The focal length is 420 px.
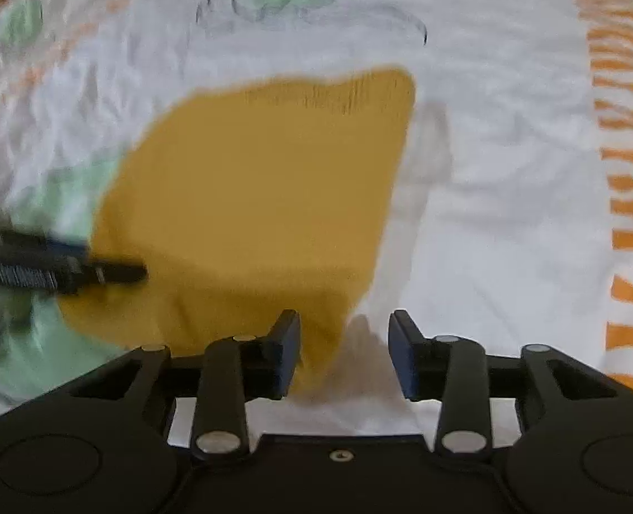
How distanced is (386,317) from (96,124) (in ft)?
1.189

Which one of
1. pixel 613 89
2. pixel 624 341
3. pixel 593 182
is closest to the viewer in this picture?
pixel 624 341

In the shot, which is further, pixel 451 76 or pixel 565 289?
pixel 451 76

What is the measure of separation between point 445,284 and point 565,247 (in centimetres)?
7.4

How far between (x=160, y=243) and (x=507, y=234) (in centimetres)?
20.2

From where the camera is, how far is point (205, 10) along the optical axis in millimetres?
503

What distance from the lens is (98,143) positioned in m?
0.358

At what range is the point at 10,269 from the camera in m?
0.164

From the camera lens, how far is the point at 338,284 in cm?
20.2

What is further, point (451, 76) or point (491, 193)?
point (451, 76)

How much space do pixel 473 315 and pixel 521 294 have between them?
0.029 m

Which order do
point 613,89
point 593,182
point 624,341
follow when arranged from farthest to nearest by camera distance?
1. point 613,89
2. point 593,182
3. point 624,341

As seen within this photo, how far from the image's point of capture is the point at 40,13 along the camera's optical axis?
0.602 metres

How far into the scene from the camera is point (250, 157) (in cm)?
25.4

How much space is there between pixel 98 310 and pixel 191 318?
0.067m

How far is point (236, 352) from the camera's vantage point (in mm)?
94

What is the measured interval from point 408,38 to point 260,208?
0.241m

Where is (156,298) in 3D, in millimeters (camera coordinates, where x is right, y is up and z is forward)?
(-92, -25, 227)

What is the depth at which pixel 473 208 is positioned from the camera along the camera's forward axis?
23.1 centimetres

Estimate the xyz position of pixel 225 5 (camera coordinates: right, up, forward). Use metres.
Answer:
(-0.133, 0.348, 0.501)

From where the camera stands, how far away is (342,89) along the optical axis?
0.262 m

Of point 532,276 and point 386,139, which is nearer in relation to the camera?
point 532,276

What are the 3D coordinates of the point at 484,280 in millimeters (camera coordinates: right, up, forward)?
(88, -13, 206)
